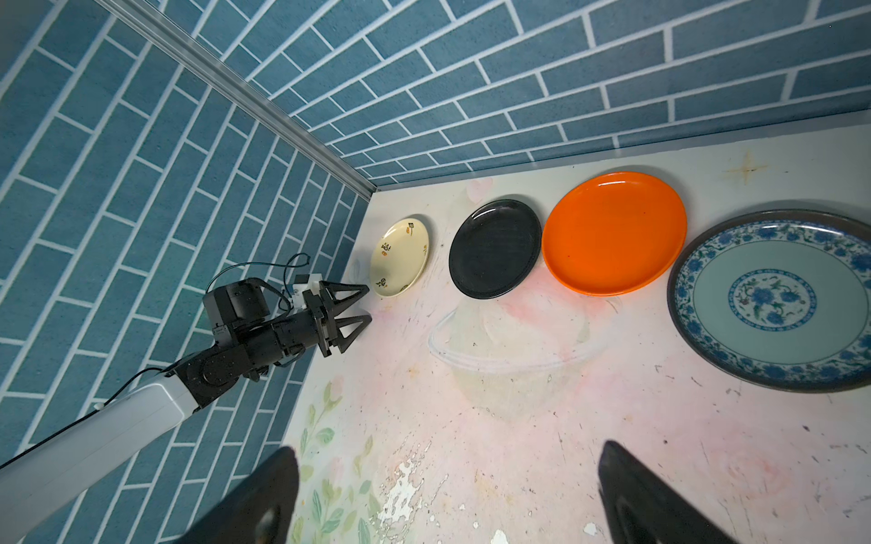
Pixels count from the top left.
### In image coordinates, is the orange plate at (615, 227) located right or left of the teal-patterned plate at (769, 282)?
left

### Looking at this image, would you say the black plate at (497, 240) sits to the right of the gripper?
yes

### Assess: does a 7.5 centimetres forward motion of the gripper leave the fingertips short of the teal-patterned plate at (769, 282)?
yes

### Moving the black plate at (497, 240) so it sits at the teal-patterned plate at (769, 282): farther from the camera, or closer to the camera?
closer

